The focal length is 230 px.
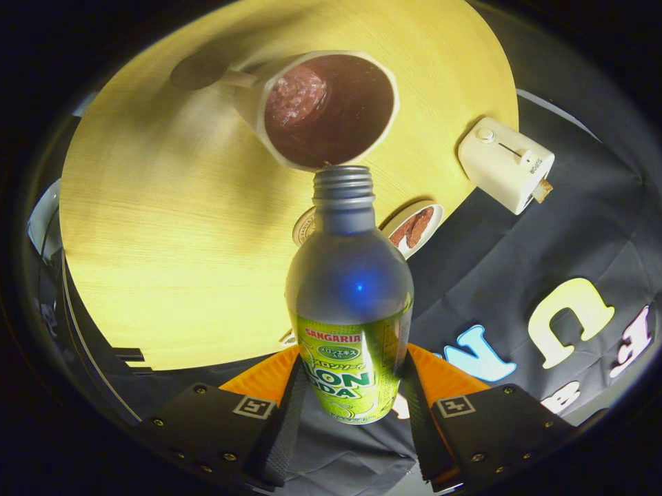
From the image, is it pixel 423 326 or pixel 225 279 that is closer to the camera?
pixel 225 279

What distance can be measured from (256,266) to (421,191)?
0.356m

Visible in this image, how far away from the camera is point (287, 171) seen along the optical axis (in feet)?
0.832

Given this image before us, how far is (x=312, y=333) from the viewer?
0.093m

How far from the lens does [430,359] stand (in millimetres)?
106

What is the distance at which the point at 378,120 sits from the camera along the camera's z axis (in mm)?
138

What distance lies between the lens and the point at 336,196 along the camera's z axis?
0.090 m

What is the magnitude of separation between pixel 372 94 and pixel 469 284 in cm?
69.3

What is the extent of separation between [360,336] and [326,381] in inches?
1.85

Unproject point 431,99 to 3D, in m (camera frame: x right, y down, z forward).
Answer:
(0.139, -0.259, 0.240)

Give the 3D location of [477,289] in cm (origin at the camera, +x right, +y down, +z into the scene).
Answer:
(46.5, 15.0, 60.0)

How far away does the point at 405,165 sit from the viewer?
34.0 centimetres

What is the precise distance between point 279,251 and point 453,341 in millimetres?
665

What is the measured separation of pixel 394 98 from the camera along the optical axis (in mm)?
117

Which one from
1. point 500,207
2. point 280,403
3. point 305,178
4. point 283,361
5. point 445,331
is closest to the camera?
point 280,403

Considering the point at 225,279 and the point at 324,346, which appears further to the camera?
the point at 225,279

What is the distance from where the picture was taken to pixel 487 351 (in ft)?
1.785

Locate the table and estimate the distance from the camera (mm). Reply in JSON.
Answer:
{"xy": [170, 241], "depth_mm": 232}
